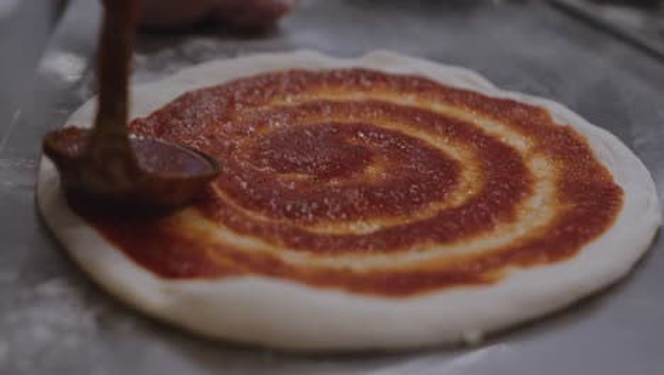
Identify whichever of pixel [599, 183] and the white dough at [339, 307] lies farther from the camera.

Between the white dough at [339, 307] and pixel [599, 183], the one that lies farther from the camera is pixel [599, 183].

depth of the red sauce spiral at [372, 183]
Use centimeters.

From the viewpoint of this photo, the red sauce spiral at [372, 183] is 62.0cm away.

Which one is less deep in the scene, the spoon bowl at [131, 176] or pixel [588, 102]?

Looking at the spoon bowl at [131, 176] and pixel [588, 102], the camera sits closer to the spoon bowl at [131, 176].

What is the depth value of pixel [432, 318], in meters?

Pixel [432, 318] appears at a camera distance of 0.525m.

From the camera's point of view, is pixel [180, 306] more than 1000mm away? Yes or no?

No

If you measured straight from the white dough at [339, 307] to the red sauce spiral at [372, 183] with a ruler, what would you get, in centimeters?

From the white dough at [339, 307] to the red sauce spiral at [372, 183] it is 11.2cm.

